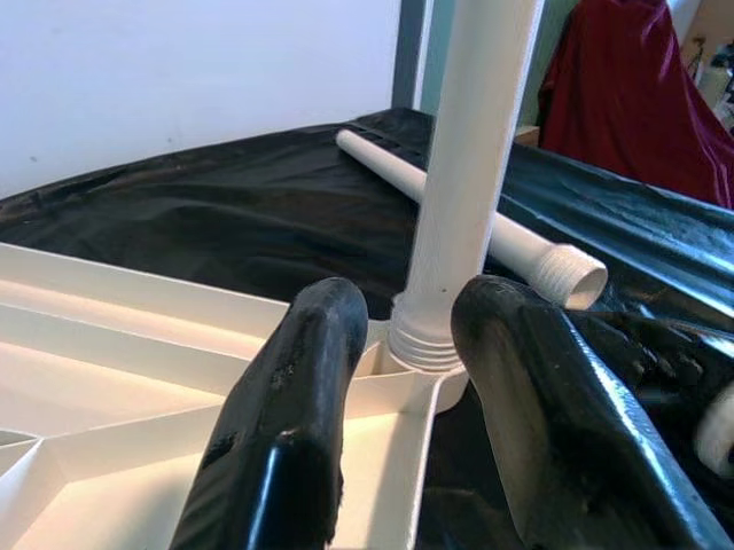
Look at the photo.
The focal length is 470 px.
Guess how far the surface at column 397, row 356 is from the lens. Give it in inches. 9.8 in
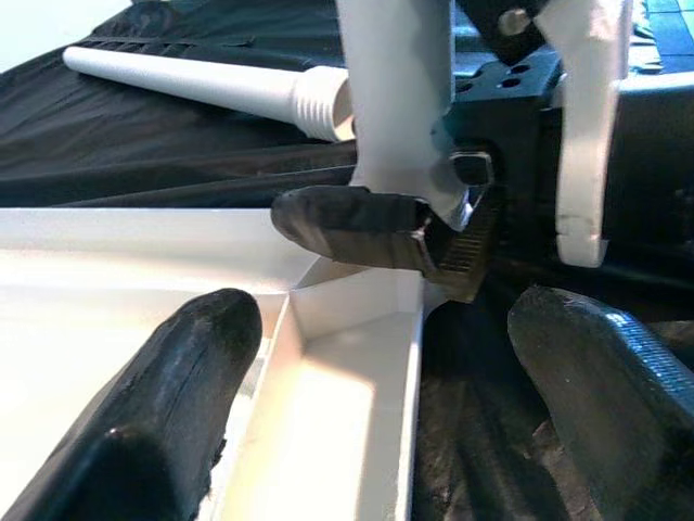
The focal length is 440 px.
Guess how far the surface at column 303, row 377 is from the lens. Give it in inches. 6.5 in
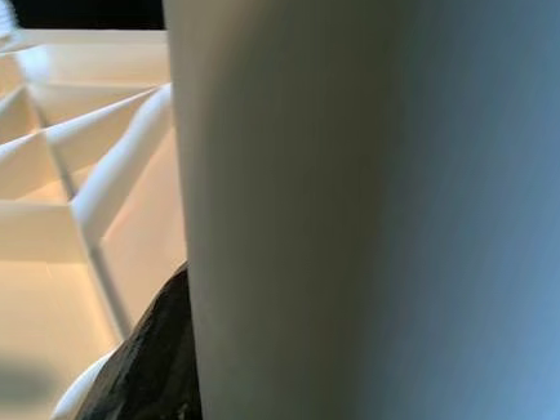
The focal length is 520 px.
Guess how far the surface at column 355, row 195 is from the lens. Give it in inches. 1.8 in
